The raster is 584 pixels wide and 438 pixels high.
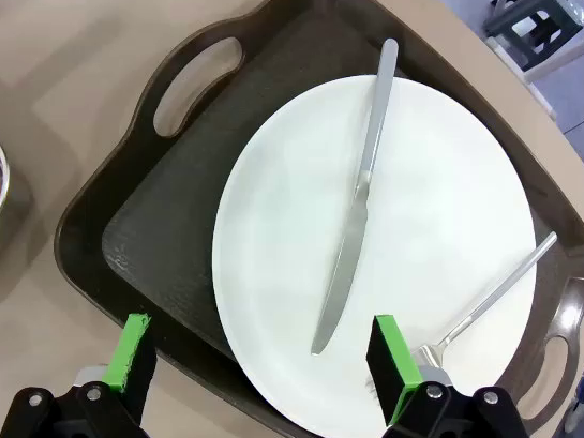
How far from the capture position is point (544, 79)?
1.54 meters

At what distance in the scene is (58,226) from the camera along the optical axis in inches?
7.79

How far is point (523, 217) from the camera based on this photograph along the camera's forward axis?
28.7cm

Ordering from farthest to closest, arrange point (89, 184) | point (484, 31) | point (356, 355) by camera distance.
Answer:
point (484, 31), point (356, 355), point (89, 184)

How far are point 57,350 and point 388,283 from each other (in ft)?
0.75

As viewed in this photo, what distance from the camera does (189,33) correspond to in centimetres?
25.2

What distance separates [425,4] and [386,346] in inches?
12.60

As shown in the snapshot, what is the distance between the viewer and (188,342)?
0.23 metres

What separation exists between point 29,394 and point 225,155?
0.630ft

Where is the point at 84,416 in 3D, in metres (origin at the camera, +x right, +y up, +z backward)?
(-0.056, -0.054, -0.085)

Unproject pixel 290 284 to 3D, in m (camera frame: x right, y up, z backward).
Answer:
(-0.001, -0.041, -0.242)

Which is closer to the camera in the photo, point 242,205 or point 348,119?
point 242,205

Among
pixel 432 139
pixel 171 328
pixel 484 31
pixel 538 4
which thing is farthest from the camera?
pixel 484 31

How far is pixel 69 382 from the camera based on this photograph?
206 millimetres

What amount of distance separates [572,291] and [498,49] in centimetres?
159.1

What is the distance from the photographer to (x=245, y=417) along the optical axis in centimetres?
23.3

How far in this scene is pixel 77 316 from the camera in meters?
0.21

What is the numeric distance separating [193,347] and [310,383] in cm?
7.7

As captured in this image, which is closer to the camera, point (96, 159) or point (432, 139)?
point (96, 159)

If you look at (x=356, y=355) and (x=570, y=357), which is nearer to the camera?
(x=356, y=355)

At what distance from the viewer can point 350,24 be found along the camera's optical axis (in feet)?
0.94

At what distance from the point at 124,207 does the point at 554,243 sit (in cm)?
37.3

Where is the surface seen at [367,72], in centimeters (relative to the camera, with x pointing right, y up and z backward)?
(5.9, 11.4, -28.3)
